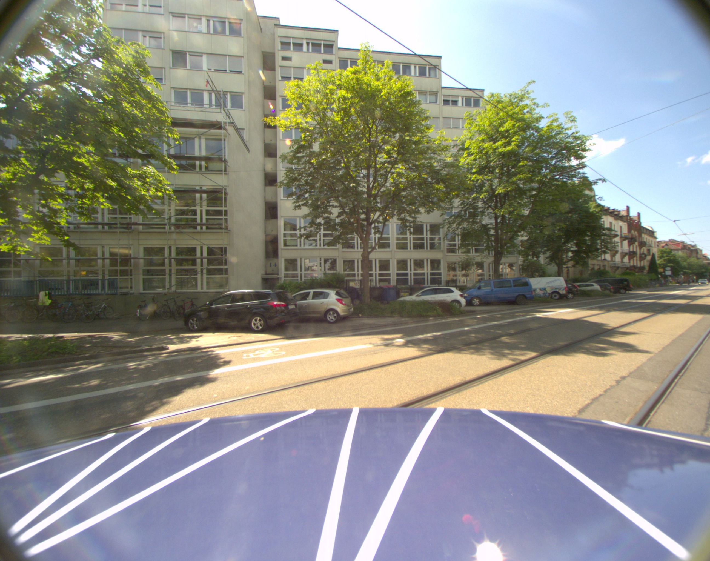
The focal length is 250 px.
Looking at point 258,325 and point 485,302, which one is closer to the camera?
point 258,325

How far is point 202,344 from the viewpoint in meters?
7.61

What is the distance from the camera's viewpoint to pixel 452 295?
14.1m

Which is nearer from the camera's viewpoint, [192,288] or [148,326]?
[148,326]

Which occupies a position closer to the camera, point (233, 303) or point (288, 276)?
point (233, 303)

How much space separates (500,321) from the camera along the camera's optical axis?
10906 millimetres

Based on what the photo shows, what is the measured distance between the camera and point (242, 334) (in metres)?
9.20

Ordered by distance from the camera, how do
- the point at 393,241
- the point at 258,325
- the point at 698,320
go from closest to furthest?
the point at 258,325 < the point at 698,320 < the point at 393,241

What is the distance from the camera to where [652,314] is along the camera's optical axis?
476 inches

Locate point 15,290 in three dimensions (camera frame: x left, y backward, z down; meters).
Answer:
(17.64, -12.90, 0.36)

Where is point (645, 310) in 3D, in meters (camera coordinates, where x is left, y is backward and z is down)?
(-15.83, -13.64, 1.50)

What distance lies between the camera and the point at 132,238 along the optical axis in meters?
14.9

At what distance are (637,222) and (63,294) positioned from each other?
110891mm

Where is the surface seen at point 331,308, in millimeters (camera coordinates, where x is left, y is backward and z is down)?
(1043, -10350, 1022)

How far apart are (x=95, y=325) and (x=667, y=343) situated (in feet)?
68.5

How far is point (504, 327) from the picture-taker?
9.25 m

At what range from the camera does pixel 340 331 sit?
30.3ft

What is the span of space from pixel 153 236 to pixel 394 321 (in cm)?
1519

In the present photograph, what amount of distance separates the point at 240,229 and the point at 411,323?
1302 centimetres

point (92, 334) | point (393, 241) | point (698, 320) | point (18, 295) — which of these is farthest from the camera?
point (393, 241)

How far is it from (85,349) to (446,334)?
1087cm

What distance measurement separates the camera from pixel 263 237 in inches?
894

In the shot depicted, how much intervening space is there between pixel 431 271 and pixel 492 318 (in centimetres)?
1442
